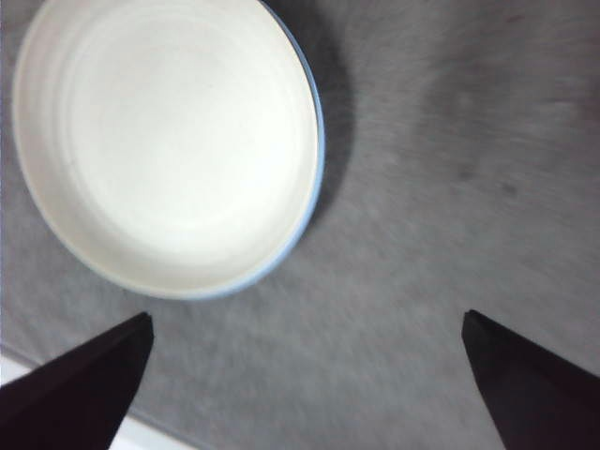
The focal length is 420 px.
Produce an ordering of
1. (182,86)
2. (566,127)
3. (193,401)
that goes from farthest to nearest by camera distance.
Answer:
(193,401)
(182,86)
(566,127)

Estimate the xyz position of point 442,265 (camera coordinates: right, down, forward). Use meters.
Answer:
(0.080, 0.025, 0.251)

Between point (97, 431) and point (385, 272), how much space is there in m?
0.191

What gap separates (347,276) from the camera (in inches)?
10.60

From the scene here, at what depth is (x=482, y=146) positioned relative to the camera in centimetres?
23.1

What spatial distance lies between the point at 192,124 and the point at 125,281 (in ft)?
0.379

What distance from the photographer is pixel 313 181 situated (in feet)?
0.790

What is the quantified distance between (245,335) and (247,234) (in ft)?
0.257

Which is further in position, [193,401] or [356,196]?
[193,401]

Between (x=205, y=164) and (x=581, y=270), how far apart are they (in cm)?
22.6

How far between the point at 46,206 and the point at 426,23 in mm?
268

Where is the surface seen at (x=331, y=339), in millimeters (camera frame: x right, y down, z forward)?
(16, 77, 282)

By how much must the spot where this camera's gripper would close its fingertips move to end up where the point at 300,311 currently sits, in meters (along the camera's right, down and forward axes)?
(-0.006, 0.030, 0.161)

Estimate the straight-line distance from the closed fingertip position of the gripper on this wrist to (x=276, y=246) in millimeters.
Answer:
135

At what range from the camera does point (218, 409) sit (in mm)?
321

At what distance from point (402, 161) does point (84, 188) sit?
0.718 ft

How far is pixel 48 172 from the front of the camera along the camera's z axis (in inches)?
11.51

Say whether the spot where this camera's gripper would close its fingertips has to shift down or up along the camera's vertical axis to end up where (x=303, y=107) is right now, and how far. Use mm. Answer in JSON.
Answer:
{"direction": "up", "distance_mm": 95}

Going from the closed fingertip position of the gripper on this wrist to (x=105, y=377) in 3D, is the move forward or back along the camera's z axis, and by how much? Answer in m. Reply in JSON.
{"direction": "back", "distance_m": 0.024}

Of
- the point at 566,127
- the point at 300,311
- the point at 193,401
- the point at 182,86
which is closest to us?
the point at 566,127

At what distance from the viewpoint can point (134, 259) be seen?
0.296m

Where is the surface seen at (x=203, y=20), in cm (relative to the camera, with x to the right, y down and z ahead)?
(-5.9, -11.6, 24.1)

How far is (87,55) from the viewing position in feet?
0.910

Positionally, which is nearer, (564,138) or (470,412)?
(564,138)

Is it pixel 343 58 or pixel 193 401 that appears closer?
pixel 343 58

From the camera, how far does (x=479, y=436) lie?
0.868 feet

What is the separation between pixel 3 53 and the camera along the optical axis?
32.1 centimetres
